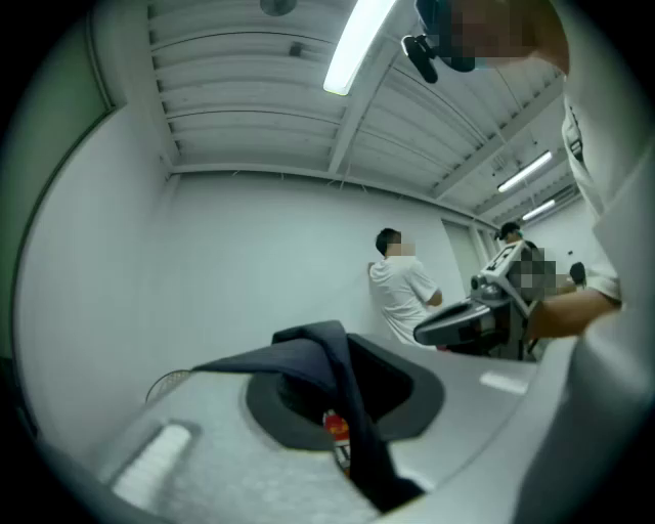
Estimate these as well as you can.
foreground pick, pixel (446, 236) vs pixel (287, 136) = pixel (287, 136)
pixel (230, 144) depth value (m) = 1.29
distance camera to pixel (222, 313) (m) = 1.12
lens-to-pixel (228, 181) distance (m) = 1.52
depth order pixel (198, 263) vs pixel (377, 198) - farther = pixel (377, 198)
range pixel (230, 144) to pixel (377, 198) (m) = 2.05
